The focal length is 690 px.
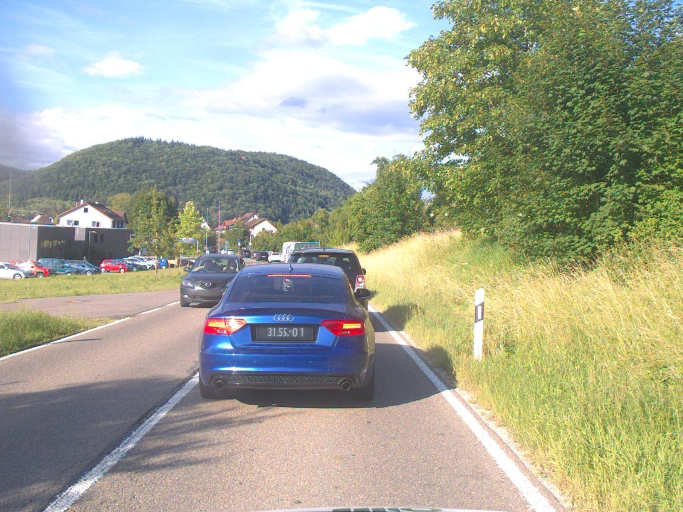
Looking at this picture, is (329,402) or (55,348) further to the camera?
(55,348)

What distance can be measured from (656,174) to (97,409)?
590 inches

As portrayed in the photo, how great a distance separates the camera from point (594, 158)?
56.9 feet

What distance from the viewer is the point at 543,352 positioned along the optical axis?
8.53 meters

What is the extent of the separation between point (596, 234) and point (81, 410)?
13783mm

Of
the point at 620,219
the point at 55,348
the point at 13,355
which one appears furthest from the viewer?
the point at 620,219

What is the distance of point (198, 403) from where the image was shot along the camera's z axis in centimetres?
705

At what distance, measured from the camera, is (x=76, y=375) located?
8541mm

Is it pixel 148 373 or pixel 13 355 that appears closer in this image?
pixel 148 373

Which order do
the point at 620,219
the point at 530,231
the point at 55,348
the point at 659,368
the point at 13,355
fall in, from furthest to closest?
the point at 530,231 > the point at 620,219 > the point at 55,348 > the point at 13,355 > the point at 659,368

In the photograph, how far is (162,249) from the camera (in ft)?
192

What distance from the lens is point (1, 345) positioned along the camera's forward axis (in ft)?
33.8

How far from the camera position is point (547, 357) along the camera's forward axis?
8523mm

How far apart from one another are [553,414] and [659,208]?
11.2 meters

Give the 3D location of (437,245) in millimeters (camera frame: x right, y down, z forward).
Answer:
(6025, -659, 43195)

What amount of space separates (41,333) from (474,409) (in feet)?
26.4

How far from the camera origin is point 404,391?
25.5 ft

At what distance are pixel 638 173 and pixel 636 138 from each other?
1402mm

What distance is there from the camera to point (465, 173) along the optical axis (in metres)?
27.2

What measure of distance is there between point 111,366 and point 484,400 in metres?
4.87

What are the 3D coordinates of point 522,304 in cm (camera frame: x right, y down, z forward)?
(335, 85, 1270)

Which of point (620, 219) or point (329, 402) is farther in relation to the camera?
point (620, 219)

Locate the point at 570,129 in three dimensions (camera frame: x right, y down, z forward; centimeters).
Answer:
(567, -299, 1700)
